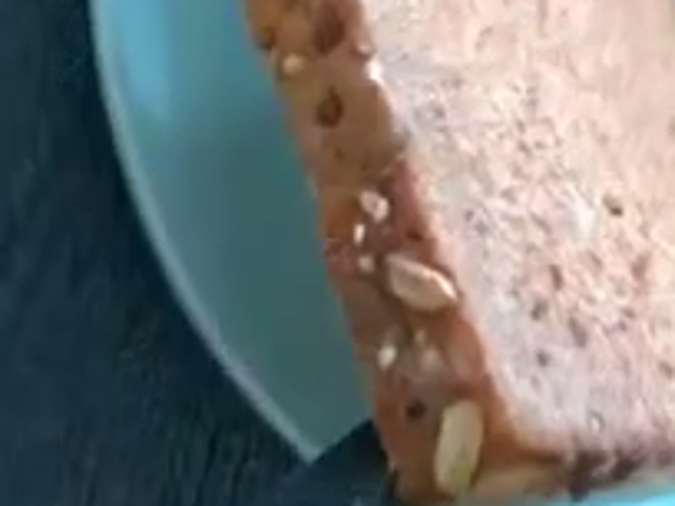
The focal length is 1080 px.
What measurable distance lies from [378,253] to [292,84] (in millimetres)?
20

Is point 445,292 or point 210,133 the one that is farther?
point 210,133

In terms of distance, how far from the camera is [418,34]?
113 mm

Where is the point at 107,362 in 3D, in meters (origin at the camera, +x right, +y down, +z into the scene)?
(-0.031, 0.015, 0.156)

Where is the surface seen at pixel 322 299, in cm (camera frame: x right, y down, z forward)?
(-0.2, 0.7, 16.1)

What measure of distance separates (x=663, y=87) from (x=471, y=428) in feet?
0.263

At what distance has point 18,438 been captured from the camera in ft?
0.497

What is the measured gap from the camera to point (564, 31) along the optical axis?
138 mm

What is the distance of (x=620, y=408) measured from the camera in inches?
4.29

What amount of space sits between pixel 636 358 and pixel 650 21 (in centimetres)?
6.7

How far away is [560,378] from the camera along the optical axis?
103mm

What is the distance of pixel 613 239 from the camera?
12.4 centimetres

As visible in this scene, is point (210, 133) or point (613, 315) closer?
point (613, 315)

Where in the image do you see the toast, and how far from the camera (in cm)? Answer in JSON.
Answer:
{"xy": [517, 219], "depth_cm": 11.1}

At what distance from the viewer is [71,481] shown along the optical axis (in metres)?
0.153

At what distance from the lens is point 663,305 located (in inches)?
4.94

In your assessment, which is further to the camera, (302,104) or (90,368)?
(90,368)

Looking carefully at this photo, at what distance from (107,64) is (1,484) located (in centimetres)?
5.8
